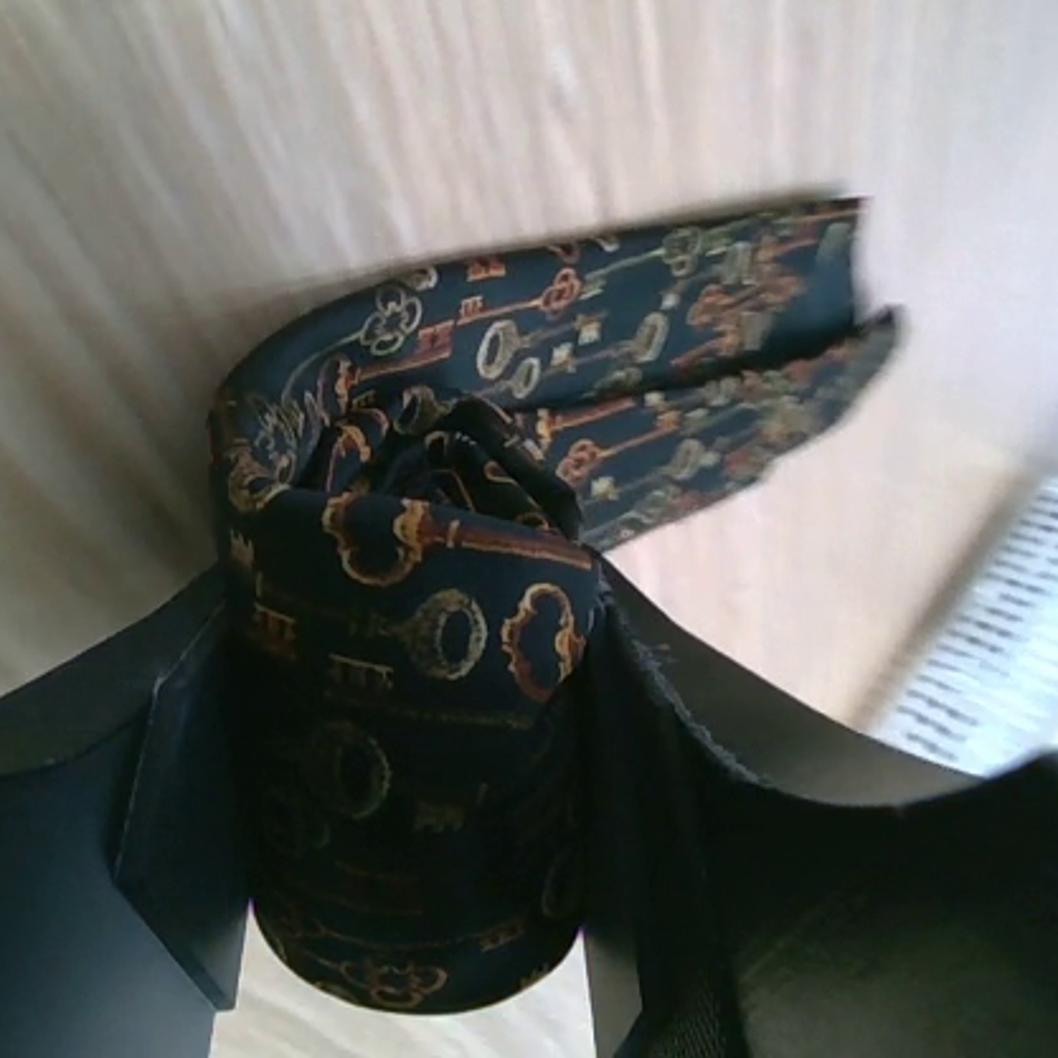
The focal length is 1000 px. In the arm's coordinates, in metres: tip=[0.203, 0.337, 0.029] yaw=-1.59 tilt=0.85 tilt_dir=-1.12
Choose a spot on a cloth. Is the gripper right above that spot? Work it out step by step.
Cloth: at (435, 450)
Where the gripper would land: (338, 519)
Error right in the picture ≈ 0.006 m
Error up in the picture ≈ 0.016 m
Picture right, in the arm's axes = (cos(yaw), sin(yaw)) = (cos(-1.59), sin(-1.59)) = (-0.019, -1.000)
Picture up, in the arm's axes = (-sin(yaw), cos(yaw)) = (1.000, -0.019)
Move = error right · picture right + error up · picture up = 0.006 · (-0.019, -1.000) + 0.016 · (1.000, -0.019) = (0.016, -0.006) m
Target = tip + move = (0.203, 0.337) + (0.016, -0.006) = (0.219, 0.331) m
Length of the move = √(0.016² + (-0.006)²) = 0.017 m
Lined up (within 0.02 m)? 0.017 < 0.02, so yes
